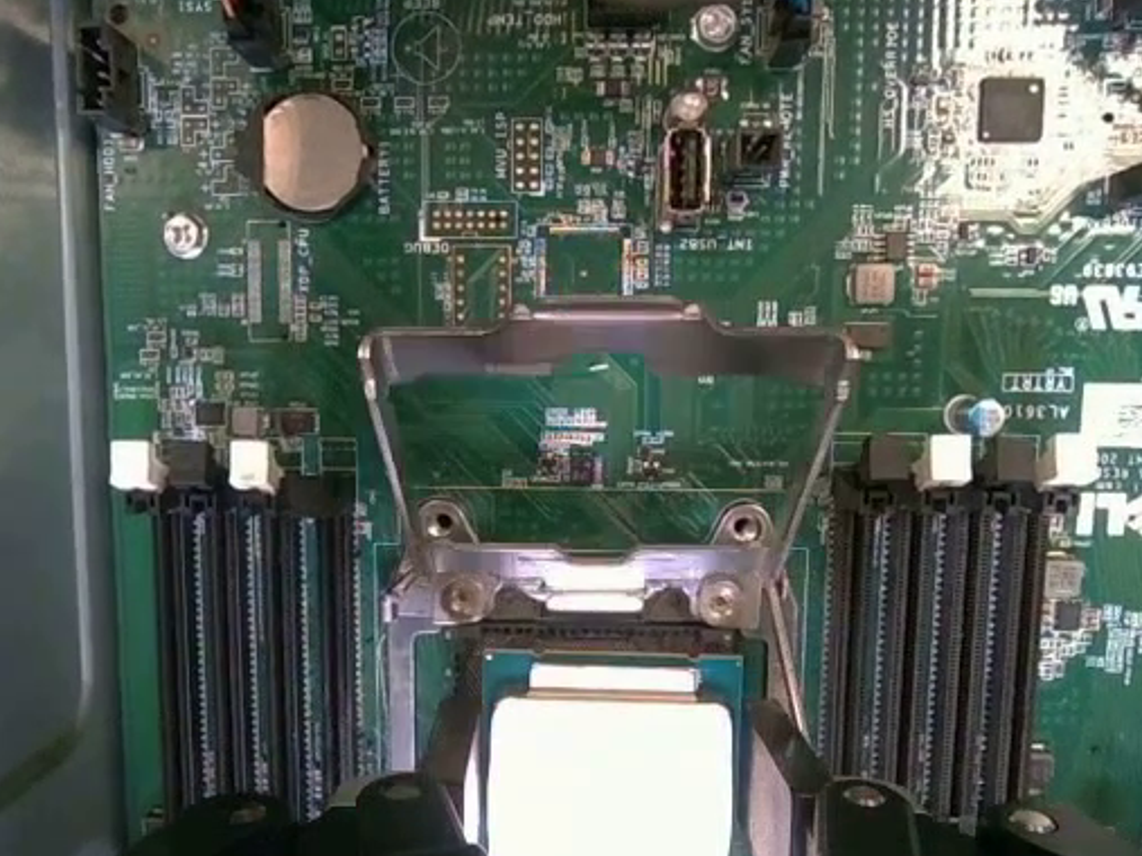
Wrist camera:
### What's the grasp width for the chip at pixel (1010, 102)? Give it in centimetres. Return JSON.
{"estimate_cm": 1.1}

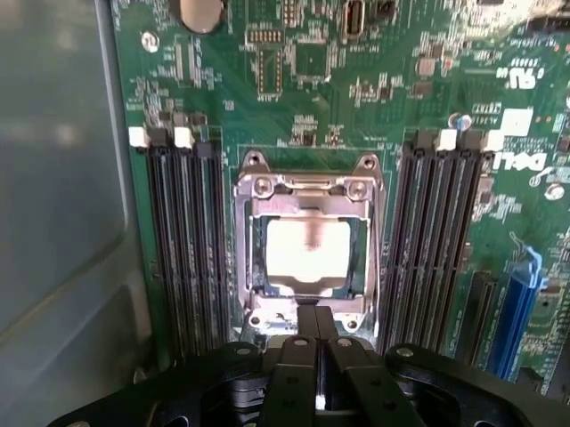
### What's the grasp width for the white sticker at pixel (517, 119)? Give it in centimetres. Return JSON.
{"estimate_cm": 1.3}

